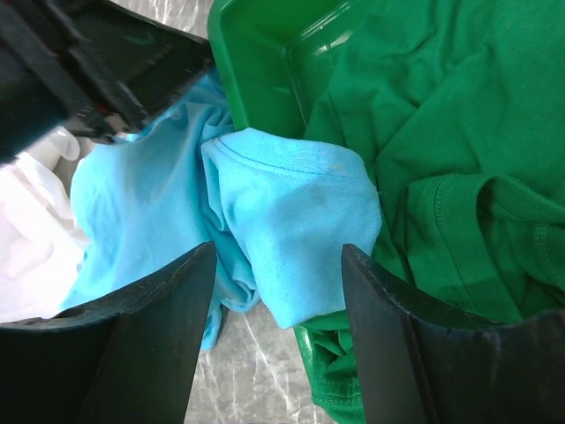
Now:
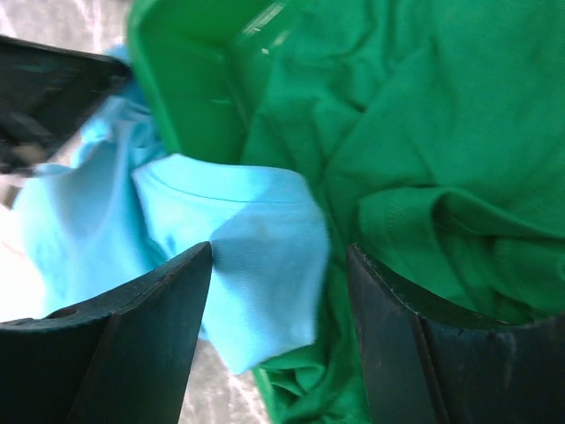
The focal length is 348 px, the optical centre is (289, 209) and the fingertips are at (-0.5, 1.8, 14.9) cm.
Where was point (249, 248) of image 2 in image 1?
[307, 216]
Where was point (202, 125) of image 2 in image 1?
[267, 108]
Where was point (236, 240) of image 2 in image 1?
[296, 207]
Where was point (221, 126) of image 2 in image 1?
[281, 111]
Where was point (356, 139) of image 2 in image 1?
[409, 130]
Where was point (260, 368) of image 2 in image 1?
[303, 327]
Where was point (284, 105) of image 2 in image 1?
[344, 95]
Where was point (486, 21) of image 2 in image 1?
[543, 31]
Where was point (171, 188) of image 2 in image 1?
[242, 157]
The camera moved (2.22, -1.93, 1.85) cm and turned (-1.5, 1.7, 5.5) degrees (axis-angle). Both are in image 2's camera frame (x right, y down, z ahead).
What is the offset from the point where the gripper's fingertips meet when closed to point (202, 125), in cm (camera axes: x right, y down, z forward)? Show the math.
In image 1: (267, 108)
Lens distortion: small
Without the rotation = (267, 108) rotated by (1.5, -1.7, -5.5) degrees = (246, 101)
Disparity in x = 246 − 202 = 44 px
Pixels from centre = 246 − 289 = -43 px
Depth = (focal length × move right − pixels from centre × move ahead) / disparity = (348 × 2.22 − (-43) × 1.85) / 44 = (772.56 − (-79.55)) / 44 = 852.11 / 44 = 19.4 cm
Right of the camera = (x − centre x) × depth / focal length = (202 − 289) × 19.4 / 348 = -4.8 cm
Down from the camera = (y − centre y) × depth / focal length = (125 − 209) × 19.4 / 348 = -4.7 cm
From the fingertips = (right, down, depth) − fingertips = (-4.8, -4.7, 19.4) − (-0.5, 1.8, 14.9) = (-4.3, -6.5, 4.5) cm
Between the fingers? no
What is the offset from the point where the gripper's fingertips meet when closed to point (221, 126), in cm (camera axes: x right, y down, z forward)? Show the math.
In image 1: (281, 111)
Lens distortion: small
Without the rotation = (281, 111) rotated by (1.5, -1.7, -5.5) degrees = (261, 103)
Disparity in x = 261 − 221 = 40 px
Pixels from centre = 261 − 289 = -28 px
Depth = (focal length × move right − pixels from centre × move ahead) / disparity = (348 × 2.22 − (-28) × 1.85) / 40 = (772.56 − (-51.8)) / 40 = 824.36 / 40 = 20.6 cm
Right of the camera = (x − centre x) × depth / focal length = (221 − 289) × 20.6 / 348 = -4.0 cm
Down from the camera = (y − centre y) × depth / focal length = (126 − 209) × 20.6 / 348 = -4.9 cm
From the fingertips = (right, down, depth) − fingertips = (-4.0, -4.9, 20.6) − (-0.5, 1.8, 14.9) = (-3.5, -6.7, 5.7) cm
Between the fingers? no
